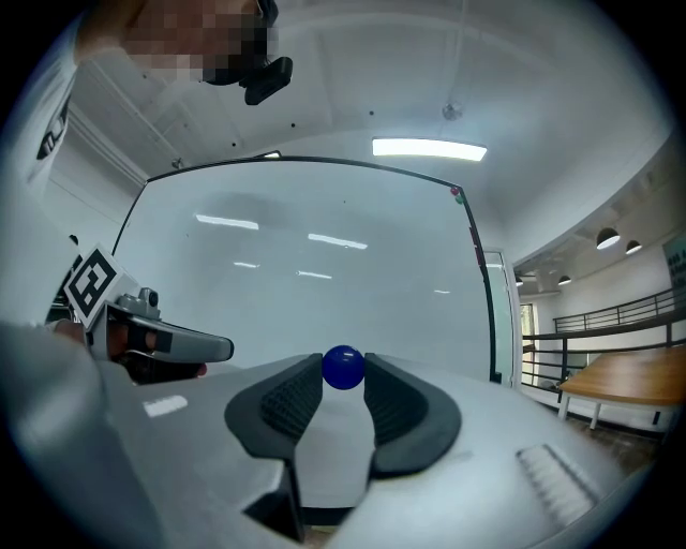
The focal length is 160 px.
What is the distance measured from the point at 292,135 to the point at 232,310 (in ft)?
8.13

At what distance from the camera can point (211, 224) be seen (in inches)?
12.26

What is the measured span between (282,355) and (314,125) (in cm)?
248.7

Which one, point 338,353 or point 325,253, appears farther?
point 325,253

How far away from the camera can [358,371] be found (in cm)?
10.2

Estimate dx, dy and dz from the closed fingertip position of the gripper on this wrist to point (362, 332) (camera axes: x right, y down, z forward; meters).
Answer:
(0.042, 0.055, 0.175)

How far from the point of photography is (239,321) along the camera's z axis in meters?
0.26

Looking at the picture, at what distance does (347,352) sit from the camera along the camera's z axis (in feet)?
0.35

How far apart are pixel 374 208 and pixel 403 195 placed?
10.1cm

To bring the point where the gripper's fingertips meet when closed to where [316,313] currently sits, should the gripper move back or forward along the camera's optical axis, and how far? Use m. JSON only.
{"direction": "forward", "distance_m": 0.176}

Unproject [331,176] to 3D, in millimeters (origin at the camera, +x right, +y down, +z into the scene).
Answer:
(-29, -249, 381)

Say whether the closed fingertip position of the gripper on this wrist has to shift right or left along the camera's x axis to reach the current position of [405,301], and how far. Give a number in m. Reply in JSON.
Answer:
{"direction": "right", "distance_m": 0.130}

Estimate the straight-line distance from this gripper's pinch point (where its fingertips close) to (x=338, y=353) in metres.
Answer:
0.005

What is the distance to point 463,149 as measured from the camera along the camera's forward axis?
1083 mm

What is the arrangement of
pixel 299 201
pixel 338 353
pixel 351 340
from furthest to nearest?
pixel 299 201 > pixel 351 340 > pixel 338 353

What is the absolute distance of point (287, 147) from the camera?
182.9cm

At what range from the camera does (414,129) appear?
4.907ft

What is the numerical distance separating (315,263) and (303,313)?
3.85 inches

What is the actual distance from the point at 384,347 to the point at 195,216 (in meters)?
0.53

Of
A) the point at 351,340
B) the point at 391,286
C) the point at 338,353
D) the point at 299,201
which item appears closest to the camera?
the point at 338,353

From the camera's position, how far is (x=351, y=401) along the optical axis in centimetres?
24.3

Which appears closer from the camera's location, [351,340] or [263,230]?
[351,340]

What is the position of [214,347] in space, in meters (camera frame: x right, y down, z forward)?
(-0.122, 0.071, 0.123)

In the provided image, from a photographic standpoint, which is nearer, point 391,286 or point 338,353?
point 338,353

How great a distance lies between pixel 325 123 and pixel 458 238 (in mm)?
2259

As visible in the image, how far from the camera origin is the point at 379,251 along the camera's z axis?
33.2 centimetres

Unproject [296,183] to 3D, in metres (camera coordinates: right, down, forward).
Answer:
(-0.116, -0.220, 0.364)
